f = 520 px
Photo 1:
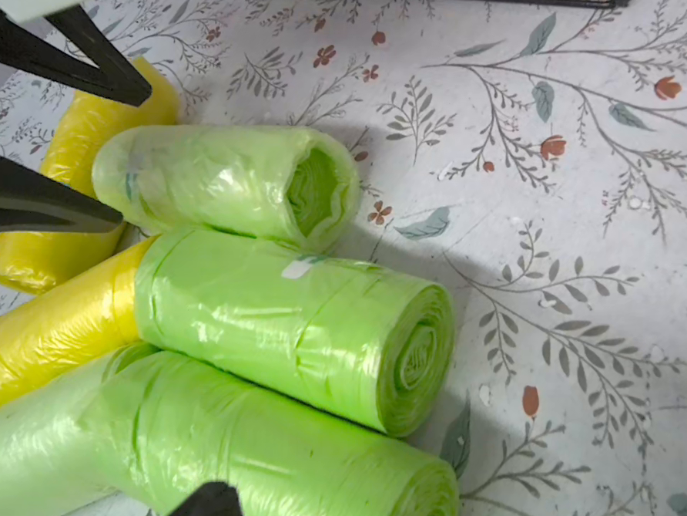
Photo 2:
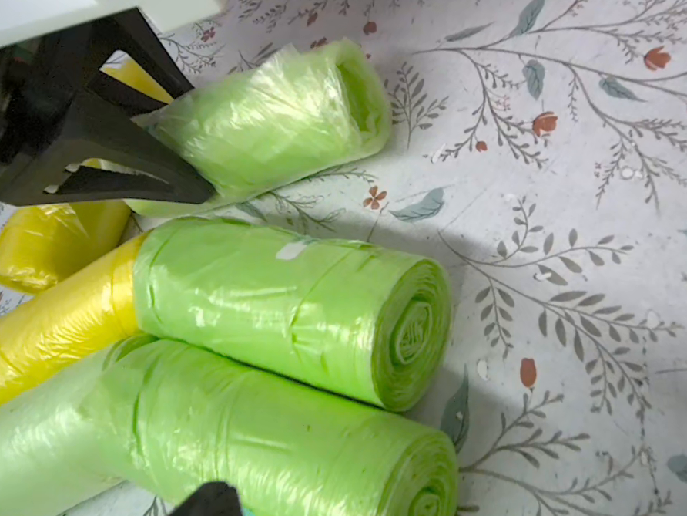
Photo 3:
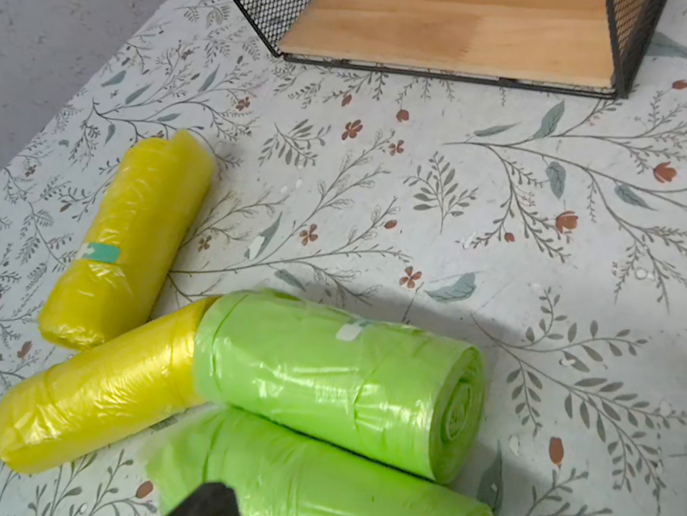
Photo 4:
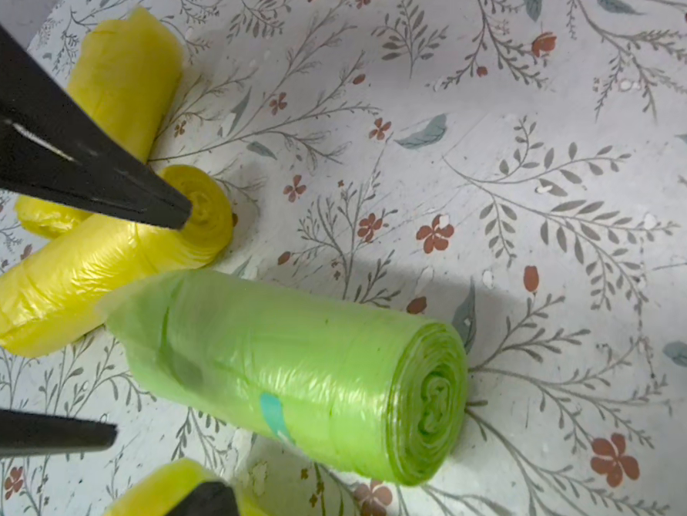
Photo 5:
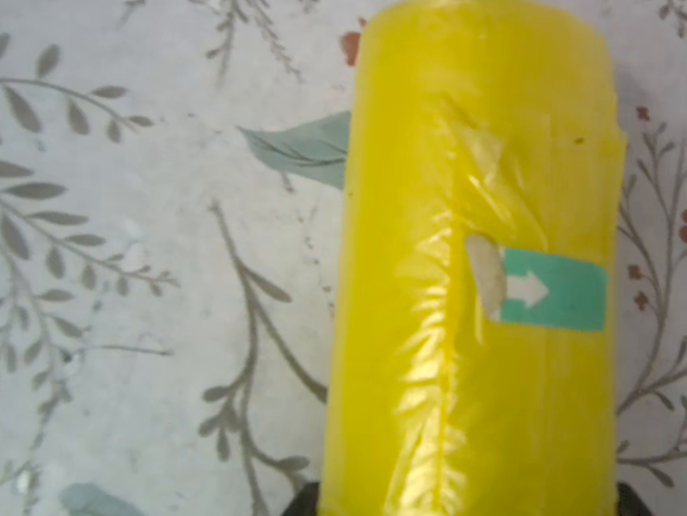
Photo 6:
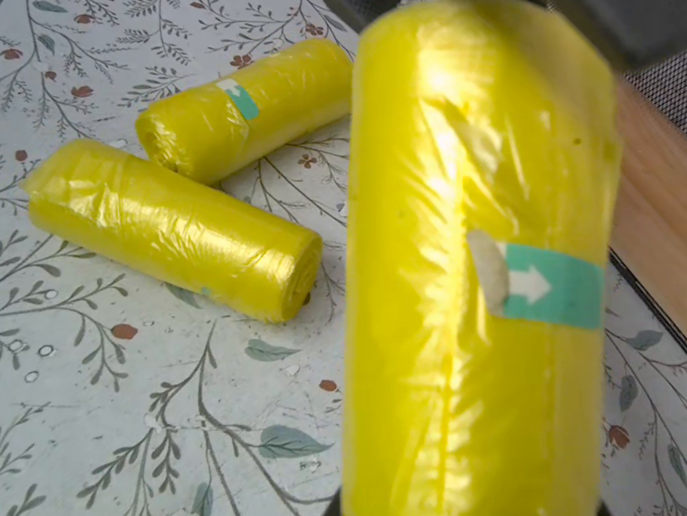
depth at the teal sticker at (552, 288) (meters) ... 0.06
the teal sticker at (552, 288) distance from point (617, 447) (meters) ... 0.24
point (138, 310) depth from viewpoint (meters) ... 0.29
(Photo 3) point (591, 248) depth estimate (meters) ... 0.23
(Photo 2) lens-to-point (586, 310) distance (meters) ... 0.17
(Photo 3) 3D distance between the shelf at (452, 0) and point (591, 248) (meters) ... 0.21
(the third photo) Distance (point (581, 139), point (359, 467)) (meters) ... 0.19
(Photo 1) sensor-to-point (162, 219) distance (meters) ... 0.28
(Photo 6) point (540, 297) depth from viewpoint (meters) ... 0.06
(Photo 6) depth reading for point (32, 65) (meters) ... 0.40
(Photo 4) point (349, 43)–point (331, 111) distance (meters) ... 0.04
